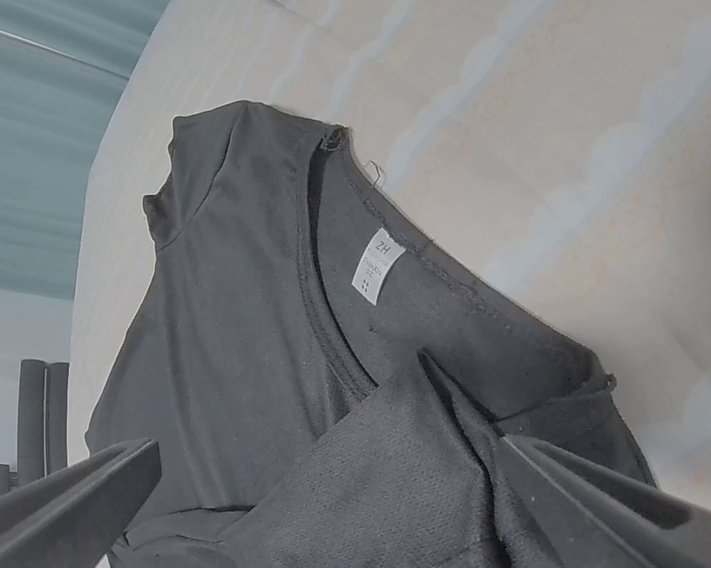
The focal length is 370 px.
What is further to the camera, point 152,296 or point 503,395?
point 152,296

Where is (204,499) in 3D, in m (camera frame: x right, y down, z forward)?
(-0.109, 0.162, 0.241)

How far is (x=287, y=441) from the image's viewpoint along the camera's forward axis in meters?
0.19

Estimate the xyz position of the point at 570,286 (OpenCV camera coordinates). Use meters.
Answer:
(0.072, 0.002, 0.116)

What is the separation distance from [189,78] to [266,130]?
309mm

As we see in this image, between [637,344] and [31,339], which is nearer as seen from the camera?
[637,344]

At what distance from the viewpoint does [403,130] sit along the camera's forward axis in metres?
0.17

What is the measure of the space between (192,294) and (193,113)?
0.24 m

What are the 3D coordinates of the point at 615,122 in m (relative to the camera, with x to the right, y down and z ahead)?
(0.093, -0.055, 0.110)

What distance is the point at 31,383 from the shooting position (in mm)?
1687

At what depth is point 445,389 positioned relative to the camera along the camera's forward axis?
0.14m

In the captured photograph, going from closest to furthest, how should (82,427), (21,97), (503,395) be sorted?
1. (503,395)
2. (82,427)
3. (21,97)

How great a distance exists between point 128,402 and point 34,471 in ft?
6.66

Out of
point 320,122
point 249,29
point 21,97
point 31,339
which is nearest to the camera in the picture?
point 320,122

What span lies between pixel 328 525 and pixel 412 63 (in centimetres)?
23.1

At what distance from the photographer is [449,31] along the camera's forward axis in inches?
6.38

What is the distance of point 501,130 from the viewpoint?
140 millimetres

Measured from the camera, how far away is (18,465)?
1.43 metres

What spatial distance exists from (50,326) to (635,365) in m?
2.79

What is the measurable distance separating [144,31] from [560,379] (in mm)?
1658

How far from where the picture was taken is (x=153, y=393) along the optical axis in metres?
0.33

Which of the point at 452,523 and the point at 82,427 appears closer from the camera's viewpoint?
the point at 452,523

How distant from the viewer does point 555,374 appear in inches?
4.44
